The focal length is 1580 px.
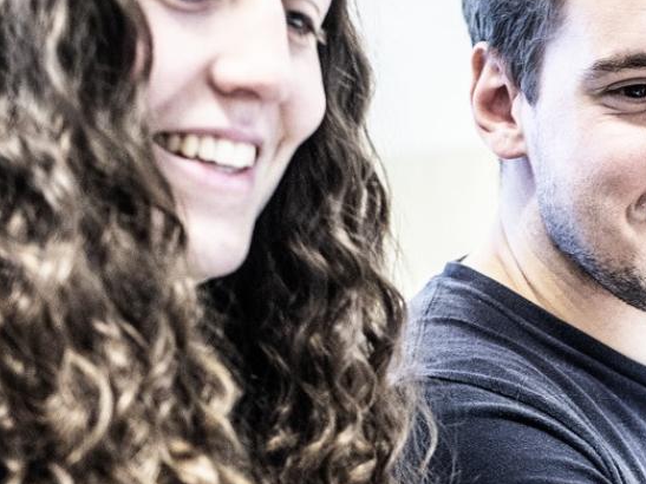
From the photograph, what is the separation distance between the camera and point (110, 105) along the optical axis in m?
0.71

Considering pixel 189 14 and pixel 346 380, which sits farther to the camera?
pixel 346 380

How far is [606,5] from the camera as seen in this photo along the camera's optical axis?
1.18 meters

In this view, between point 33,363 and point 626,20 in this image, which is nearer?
point 33,363

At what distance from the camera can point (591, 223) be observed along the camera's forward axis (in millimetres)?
1180

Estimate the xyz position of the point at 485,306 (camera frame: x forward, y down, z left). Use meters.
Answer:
(1.19, 0.05, -0.12)

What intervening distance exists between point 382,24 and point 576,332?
2.65 m

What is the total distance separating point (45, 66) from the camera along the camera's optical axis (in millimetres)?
693

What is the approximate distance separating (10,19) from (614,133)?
1.87 ft

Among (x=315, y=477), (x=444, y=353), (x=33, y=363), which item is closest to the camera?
(x=33, y=363)

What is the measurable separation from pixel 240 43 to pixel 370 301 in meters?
0.23

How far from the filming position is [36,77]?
27.6 inches

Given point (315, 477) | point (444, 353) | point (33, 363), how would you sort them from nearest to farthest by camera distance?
point (33, 363) < point (315, 477) < point (444, 353)

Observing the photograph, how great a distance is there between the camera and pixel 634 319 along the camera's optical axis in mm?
1221

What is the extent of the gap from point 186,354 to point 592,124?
56cm

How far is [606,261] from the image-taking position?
118cm

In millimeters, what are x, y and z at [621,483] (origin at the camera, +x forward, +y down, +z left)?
(1087, 169, -208)

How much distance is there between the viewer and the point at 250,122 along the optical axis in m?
0.75

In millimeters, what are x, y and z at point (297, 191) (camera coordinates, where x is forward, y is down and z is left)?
(896, -28, 14)

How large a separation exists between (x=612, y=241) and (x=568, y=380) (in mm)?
111

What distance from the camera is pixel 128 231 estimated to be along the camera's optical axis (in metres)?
0.70

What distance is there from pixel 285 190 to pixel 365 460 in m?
0.16

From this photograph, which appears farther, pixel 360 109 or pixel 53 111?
pixel 360 109
